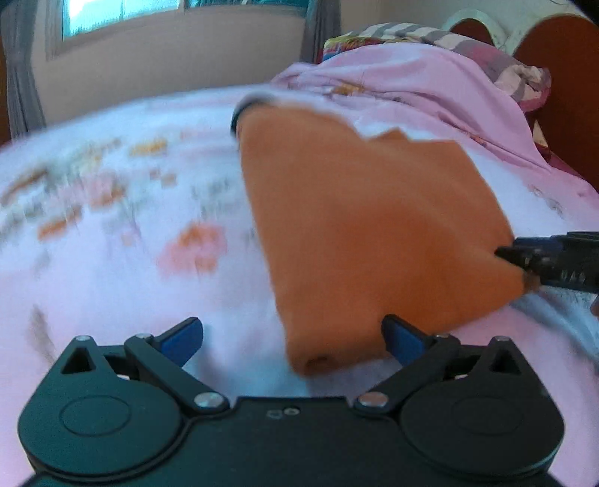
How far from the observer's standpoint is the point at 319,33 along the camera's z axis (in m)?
1.197

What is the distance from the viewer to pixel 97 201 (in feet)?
0.789

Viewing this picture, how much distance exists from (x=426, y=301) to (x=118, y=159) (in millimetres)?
410

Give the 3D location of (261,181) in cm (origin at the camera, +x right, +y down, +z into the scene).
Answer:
(-2.2, -5.0, 18.7)

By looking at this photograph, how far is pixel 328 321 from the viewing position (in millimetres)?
122

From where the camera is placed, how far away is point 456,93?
0.458m

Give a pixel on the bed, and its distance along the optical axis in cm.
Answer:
(112, 262), 17.8 cm

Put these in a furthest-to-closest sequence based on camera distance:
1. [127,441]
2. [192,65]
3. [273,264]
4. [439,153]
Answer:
[192,65], [439,153], [273,264], [127,441]

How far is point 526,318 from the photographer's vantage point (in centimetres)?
15.0

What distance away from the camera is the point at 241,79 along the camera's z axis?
1.334m

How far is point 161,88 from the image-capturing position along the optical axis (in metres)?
1.205

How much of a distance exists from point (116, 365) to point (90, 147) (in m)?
0.497

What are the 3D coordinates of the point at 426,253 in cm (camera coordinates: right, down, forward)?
(7.5, -0.1, 14.5)

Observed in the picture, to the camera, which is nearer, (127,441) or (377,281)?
(127,441)

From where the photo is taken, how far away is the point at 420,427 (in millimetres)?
47

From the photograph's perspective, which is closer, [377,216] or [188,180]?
[377,216]

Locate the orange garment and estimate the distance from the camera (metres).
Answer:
(359, 225), 0.148 metres

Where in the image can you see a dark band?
[243,107]

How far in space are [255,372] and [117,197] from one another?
23.7 centimetres

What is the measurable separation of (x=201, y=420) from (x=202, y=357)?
0.280 feet
